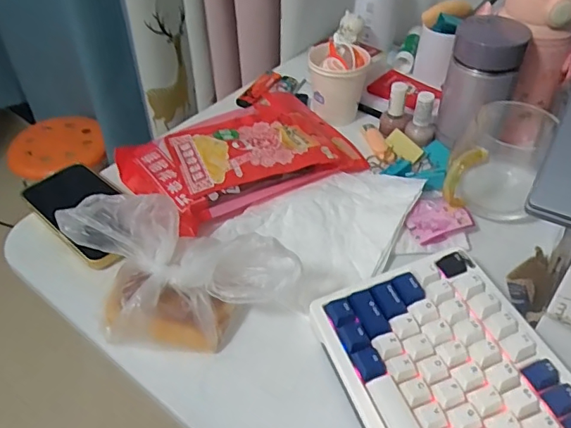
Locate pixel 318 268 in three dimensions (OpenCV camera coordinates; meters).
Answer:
(0.029, 0.049, 0.459)

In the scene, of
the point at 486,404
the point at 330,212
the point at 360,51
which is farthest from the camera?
the point at 360,51

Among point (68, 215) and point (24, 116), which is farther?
point (24, 116)

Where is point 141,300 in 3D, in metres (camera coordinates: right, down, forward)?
(-0.108, 0.065, 0.388)

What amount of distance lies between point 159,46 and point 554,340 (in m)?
0.789

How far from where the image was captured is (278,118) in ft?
1.982

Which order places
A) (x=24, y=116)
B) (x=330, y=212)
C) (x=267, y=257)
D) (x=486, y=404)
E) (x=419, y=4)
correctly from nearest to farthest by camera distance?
(x=486, y=404) → (x=267, y=257) → (x=330, y=212) → (x=419, y=4) → (x=24, y=116)

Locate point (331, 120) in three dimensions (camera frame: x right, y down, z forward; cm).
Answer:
(5.6, -11.3, 62.5)

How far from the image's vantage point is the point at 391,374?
35.7cm

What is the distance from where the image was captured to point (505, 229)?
1.634 ft

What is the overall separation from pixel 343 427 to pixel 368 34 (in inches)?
19.97

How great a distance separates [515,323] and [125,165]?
15.99 inches

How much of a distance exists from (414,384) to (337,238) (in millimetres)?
166

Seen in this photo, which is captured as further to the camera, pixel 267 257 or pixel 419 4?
pixel 419 4

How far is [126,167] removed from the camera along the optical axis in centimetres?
55.3

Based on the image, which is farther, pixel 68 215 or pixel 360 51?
pixel 360 51

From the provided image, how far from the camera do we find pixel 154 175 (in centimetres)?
52.3

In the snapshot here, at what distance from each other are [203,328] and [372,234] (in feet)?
0.582

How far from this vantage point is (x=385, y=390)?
1.155 feet

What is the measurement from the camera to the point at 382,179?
0.531 meters

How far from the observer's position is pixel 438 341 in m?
0.371

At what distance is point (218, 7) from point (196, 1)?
4.6 cm

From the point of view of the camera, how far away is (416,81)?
0.655 meters
